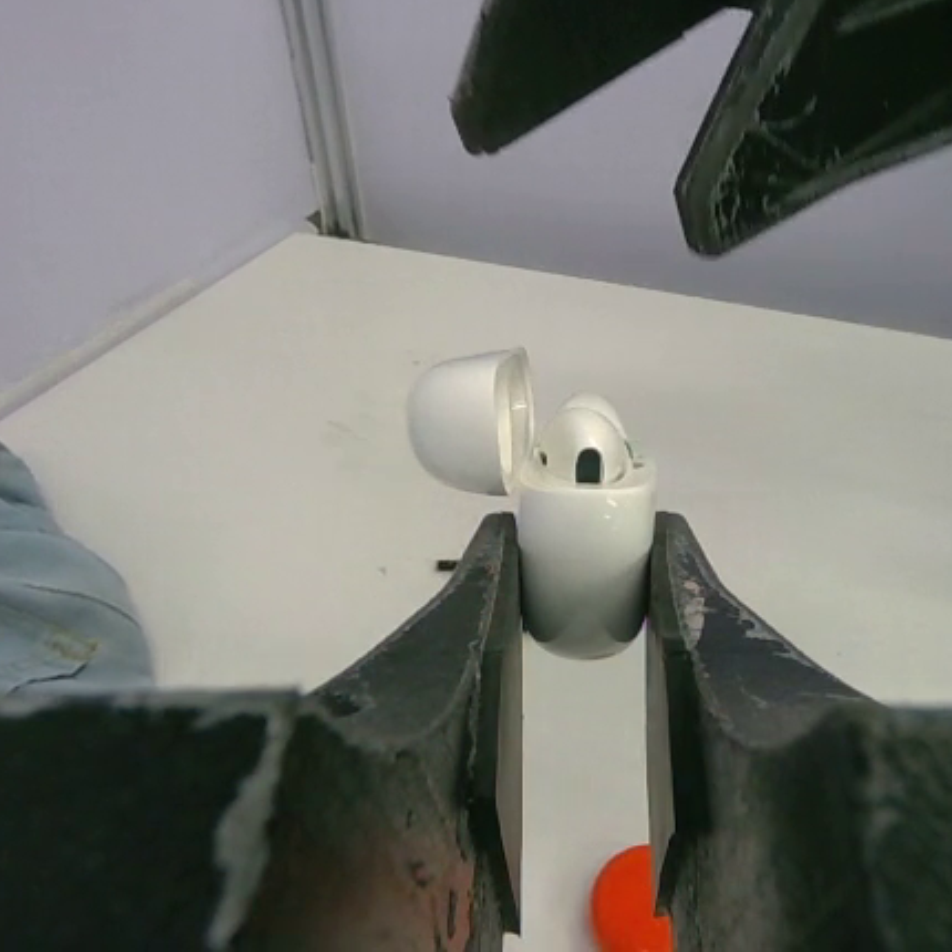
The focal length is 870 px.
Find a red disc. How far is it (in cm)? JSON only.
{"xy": [621, 908], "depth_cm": 32.8}
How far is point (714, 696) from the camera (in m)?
0.08
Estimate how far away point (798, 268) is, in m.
0.81
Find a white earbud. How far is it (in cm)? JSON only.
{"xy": [585, 492], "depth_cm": 11.7}
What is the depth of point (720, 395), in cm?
64.4
